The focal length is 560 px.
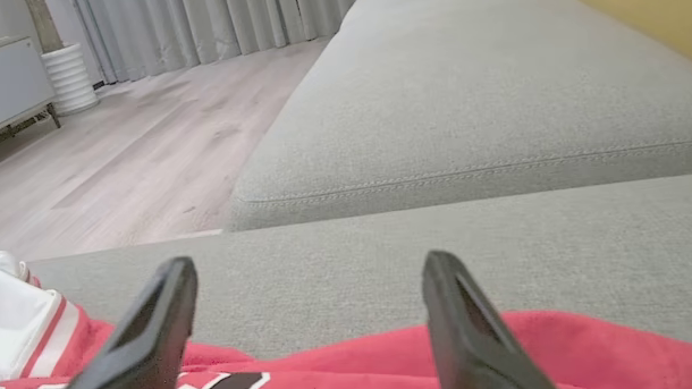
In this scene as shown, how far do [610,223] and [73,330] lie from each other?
302mm

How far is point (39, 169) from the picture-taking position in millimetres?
2198

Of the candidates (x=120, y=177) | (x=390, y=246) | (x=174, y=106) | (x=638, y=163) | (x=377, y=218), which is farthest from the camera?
(x=174, y=106)

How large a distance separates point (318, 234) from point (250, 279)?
0.074m

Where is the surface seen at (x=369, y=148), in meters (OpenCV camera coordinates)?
(0.024, -0.048, 0.598)

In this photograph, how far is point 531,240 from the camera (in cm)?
32.3

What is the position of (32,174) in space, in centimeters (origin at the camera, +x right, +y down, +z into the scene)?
(-125.4, -8.3, 215.6)

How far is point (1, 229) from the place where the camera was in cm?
165.6

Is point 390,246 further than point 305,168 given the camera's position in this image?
No

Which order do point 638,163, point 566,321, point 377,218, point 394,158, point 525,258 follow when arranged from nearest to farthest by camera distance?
point 566,321, point 525,258, point 377,218, point 638,163, point 394,158

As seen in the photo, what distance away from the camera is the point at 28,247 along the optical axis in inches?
57.81

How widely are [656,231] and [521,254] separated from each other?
72 mm

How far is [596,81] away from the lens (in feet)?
2.003

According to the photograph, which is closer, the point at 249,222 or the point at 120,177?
the point at 249,222

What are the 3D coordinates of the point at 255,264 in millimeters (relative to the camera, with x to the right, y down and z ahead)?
(-60, 47, 368)

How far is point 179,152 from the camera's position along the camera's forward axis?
197.8cm

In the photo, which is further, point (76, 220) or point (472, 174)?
point (76, 220)

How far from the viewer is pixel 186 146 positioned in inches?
79.23

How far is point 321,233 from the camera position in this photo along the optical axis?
402 mm

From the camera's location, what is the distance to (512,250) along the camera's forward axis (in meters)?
0.315

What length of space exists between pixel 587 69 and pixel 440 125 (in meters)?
0.185

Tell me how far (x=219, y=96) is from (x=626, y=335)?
2.608m

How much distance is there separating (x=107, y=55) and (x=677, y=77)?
12.451ft
